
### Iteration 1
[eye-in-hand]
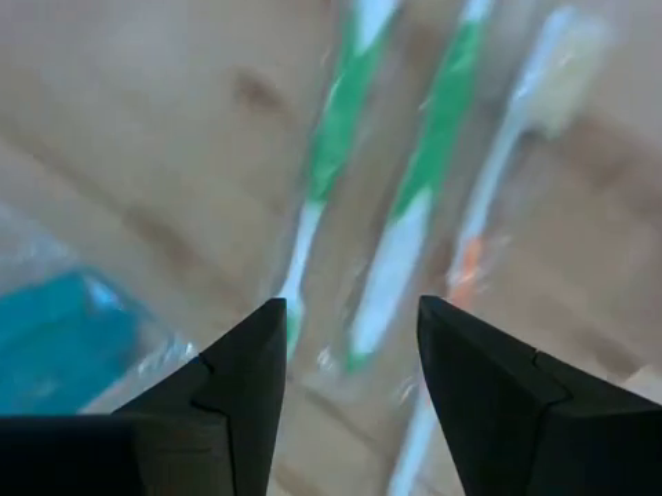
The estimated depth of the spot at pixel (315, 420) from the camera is 6.9 inches.

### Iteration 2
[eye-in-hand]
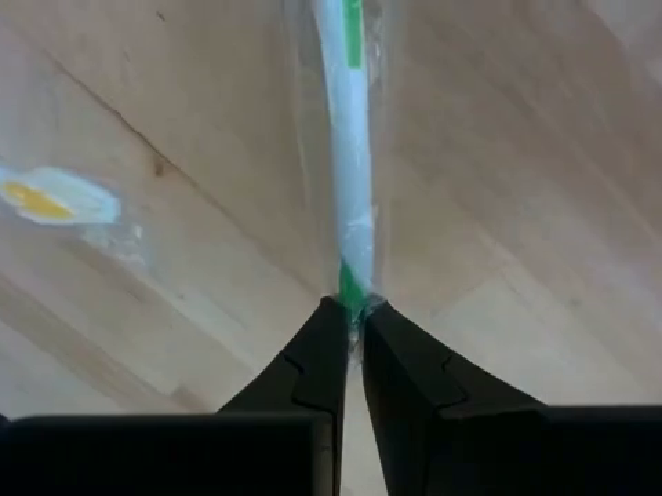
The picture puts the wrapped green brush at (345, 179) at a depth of 4.4 inches.

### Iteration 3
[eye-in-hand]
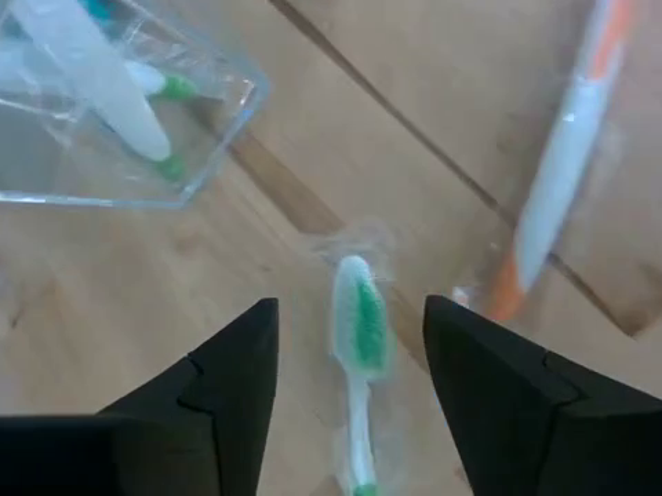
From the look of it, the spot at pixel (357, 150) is 5.1 inches from the camera.

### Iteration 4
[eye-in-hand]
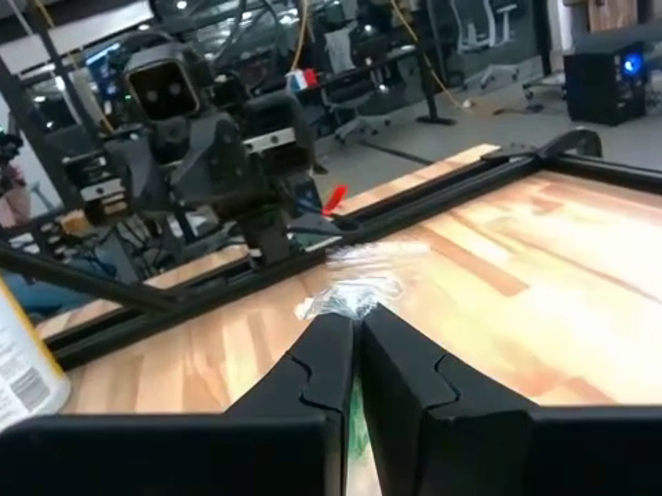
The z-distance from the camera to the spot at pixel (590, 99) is 114.6 inches.

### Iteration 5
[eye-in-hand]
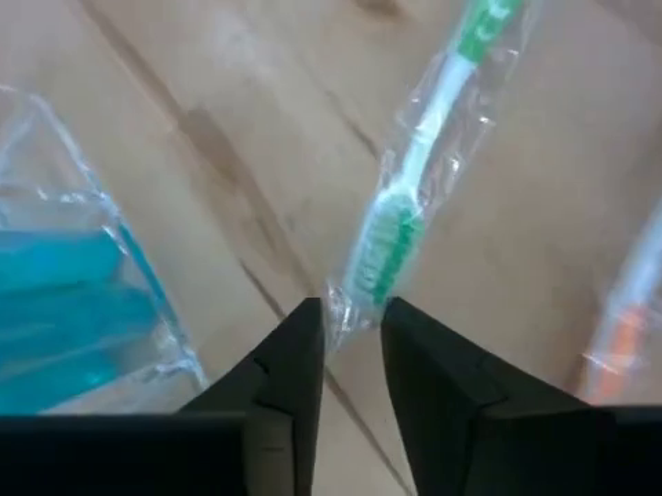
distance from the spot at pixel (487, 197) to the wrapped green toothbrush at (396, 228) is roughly 1.0 inches
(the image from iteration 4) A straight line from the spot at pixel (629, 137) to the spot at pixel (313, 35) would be 105.1 inches long.
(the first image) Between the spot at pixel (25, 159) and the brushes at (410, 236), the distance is 6.1 inches.

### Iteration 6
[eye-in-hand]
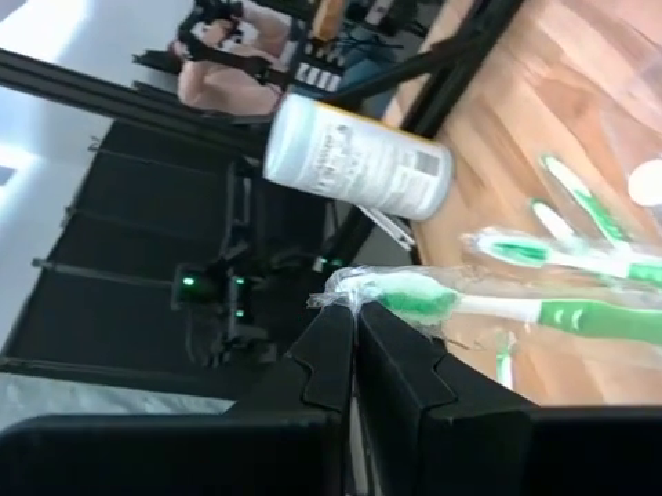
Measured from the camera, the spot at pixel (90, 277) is 93.8 inches away.
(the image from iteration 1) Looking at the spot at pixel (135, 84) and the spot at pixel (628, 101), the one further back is the spot at pixel (135, 84).
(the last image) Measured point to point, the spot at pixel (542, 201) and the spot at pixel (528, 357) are 5.4 inches apart.
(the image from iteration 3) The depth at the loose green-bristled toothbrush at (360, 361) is 5.1 inches.
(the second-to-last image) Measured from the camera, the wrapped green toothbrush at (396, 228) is 5.1 inches away.
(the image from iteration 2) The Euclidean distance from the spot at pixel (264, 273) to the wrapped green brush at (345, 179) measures 1.6 inches.
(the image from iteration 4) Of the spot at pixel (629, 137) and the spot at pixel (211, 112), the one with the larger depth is the spot at pixel (629, 137).
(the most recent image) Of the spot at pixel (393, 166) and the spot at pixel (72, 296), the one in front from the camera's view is the spot at pixel (393, 166).
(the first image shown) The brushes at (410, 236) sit 6.1 inches from the camera.
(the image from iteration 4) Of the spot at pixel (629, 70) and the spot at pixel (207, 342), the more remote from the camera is the spot at pixel (629, 70).
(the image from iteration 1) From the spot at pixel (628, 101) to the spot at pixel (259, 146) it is 4.5 inches.
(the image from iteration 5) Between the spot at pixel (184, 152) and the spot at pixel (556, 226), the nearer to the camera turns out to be the spot at pixel (556, 226).
